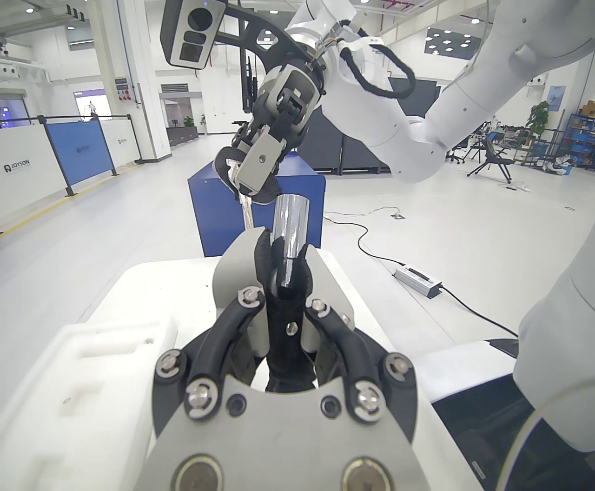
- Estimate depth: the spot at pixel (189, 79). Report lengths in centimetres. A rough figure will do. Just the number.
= 583
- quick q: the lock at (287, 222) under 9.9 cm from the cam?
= no
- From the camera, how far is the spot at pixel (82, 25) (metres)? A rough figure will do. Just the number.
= 3.90
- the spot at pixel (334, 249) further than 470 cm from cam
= no
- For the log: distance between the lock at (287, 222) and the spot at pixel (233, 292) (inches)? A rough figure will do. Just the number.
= 2
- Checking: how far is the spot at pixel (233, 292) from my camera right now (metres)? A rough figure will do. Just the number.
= 0.10
